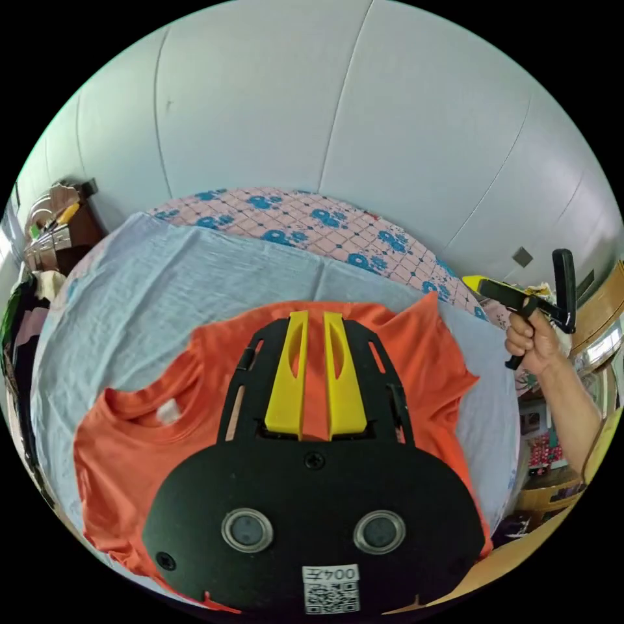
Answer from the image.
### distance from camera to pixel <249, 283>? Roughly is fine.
~35 cm

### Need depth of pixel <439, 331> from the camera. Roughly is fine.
~32 cm

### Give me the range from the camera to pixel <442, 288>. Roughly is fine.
~47 cm

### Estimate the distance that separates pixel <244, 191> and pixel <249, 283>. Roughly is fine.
~43 cm

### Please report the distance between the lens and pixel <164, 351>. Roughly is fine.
~25 cm

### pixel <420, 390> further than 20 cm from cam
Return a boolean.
True

